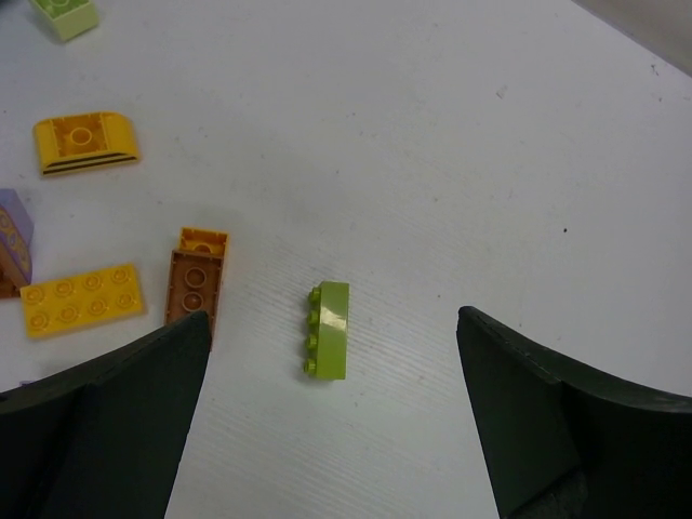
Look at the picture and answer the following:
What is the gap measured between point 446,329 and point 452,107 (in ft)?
0.679

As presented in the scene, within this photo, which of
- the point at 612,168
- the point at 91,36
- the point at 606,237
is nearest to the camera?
the point at 91,36

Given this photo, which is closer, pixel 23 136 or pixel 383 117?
pixel 23 136

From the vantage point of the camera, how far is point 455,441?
0.312 m

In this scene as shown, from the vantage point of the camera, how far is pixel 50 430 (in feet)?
0.228

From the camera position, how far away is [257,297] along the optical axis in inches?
12.00

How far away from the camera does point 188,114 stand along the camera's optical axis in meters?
0.330

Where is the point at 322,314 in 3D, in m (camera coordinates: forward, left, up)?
(0.281, 0.017, -0.034)

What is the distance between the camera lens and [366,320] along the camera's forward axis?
1.049ft

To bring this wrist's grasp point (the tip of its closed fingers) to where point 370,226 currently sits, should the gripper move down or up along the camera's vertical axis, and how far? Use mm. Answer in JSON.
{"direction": "up", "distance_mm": 48}

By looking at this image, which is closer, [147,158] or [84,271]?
[84,271]

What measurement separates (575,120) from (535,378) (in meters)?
0.431

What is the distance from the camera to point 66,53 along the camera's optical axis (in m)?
0.319

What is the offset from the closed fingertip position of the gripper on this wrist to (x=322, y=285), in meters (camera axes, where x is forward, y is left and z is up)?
(0.137, 0.012, 0.004)

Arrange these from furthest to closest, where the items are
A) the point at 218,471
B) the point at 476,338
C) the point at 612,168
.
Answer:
the point at 612,168
the point at 218,471
the point at 476,338

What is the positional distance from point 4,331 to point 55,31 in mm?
226

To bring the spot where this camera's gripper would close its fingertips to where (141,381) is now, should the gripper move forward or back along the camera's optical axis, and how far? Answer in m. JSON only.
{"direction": "back", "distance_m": 0.050}

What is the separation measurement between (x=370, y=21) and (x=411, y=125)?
0.375ft

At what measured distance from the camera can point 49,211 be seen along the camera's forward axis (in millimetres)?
286

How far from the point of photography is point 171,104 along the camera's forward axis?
0.329 metres

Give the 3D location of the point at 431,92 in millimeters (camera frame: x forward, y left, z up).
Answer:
(395, -78, 158)

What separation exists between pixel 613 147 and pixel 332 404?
0.384 meters

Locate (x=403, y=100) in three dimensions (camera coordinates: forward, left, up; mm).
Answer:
(385, -50, 147)

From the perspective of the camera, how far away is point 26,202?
0.284 meters

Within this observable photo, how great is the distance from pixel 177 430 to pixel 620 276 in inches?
15.98

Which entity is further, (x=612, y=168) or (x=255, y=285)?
(x=612, y=168)

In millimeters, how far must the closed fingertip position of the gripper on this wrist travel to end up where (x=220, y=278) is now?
143
